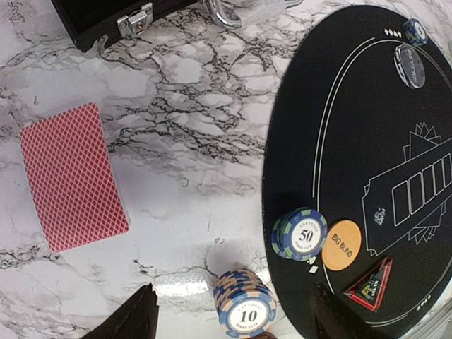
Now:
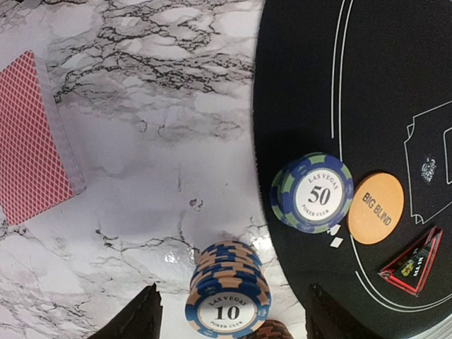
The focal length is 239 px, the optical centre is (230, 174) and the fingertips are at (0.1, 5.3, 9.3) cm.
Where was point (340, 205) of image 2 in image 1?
[319, 242]
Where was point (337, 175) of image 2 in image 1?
[318, 222]
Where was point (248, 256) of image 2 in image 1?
[256, 278]
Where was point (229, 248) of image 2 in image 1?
[242, 273]
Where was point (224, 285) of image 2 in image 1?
[249, 295]
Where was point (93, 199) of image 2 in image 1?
[136, 235]
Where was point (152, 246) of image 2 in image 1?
[182, 273]
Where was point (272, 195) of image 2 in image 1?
[273, 236]
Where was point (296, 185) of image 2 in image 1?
[293, 229]
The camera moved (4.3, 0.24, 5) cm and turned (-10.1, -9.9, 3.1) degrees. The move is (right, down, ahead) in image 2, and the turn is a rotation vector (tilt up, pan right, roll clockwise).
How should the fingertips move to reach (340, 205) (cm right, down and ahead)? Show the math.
Same point in image 1: (319, 242)
Lens distortion: large, but it has little effect on this depth
With the camera's turn undone = (319, 242) rotated by (10.1, 9.9, -3.1) degrees = (369, 196)
Parallax in x = 369 - 340 = 29 px
Pixels from centre = 369 - 230 = 139 px
Depth = (focal length · move right - pixels from centre · move ahead) / parallax = (239 · 4.3 - 139 · 5) / 29 = (1027.7 - 695) / 29 = 332.7 / 29 = 11.5 cm
Right of the camera ≈ 5.8 cm
Down from the camera ≈ 1.6 cm
Offset = (right, down, depth) - fingertips = (5.8, 1.6, 11.5) - (0.1, 5.3, 9.3) = (5.7, -3.7, 2.2) cm
Between the fingers? no
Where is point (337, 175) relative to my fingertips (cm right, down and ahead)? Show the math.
Same point in image 1: (318, 222)
Lens distortion: small
With the camera's turn undone = (318, 222) rotated by (10.1, 9.9, -3.1) degrees = (368, 175)
Parallax in x = 368 - 337 = 31 px
Pixels from centre = 368 - 230 = 138 px
Depth = (focal length · move right - pixels from centre · move ahead) / parallax = (239 · 4.3 - 138 · 5) / 31 = (1027.7 - 690) / 31 = 337.7 / 31 = 10.9 cm
Right of the camera ≈ 5.3 cm
Down from the camera ≈ 0.1 cm
Offset = (right, down, depth) - fingertips = (5.3, 0.1, 10.9) - (0.1, 5.3, 9.3) = (5.2, -5.2, 1.6) cm
Between the fingers? no
